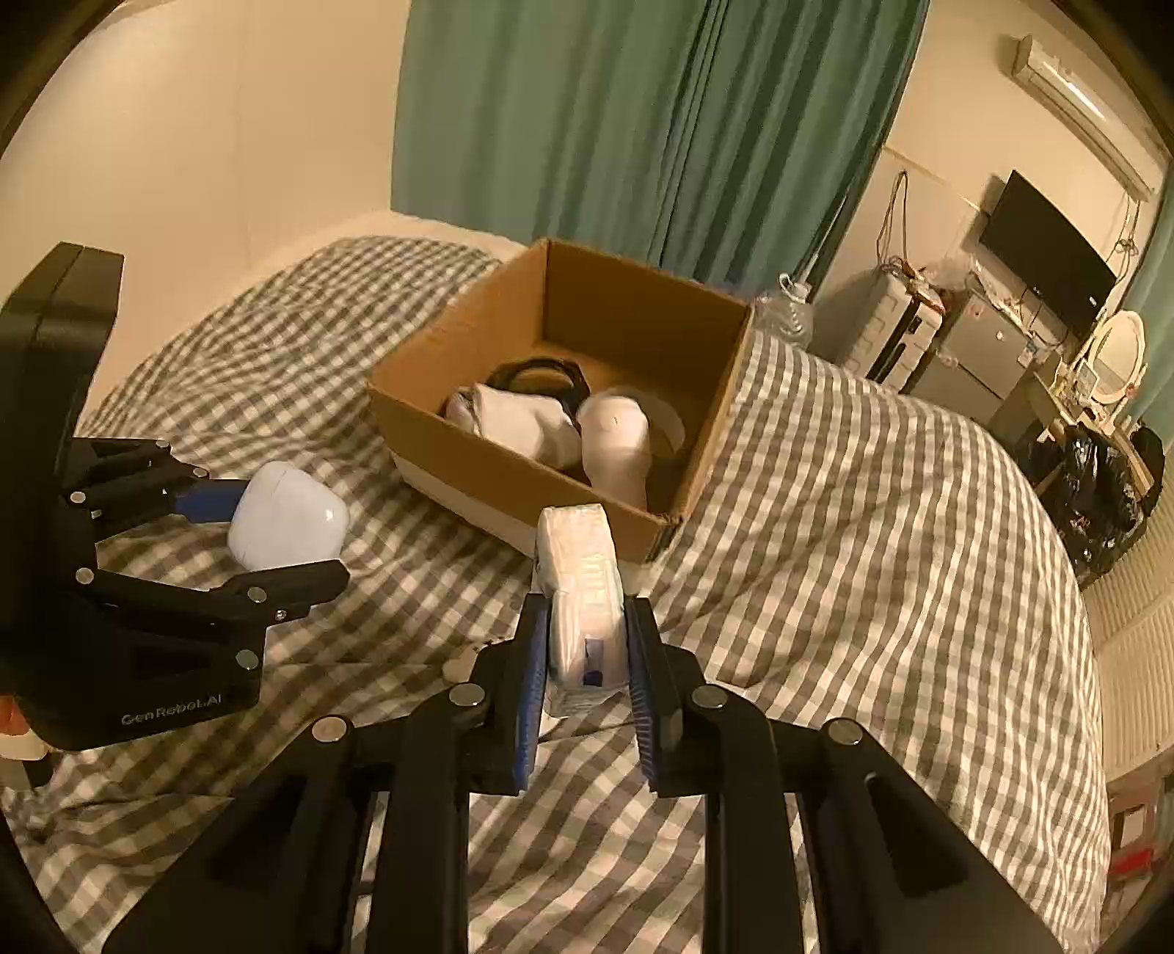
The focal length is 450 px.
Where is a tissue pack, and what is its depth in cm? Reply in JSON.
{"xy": [579, 587], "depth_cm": 11.1}
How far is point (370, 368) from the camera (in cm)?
35.8
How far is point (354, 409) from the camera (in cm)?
32.6
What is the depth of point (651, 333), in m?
0.36
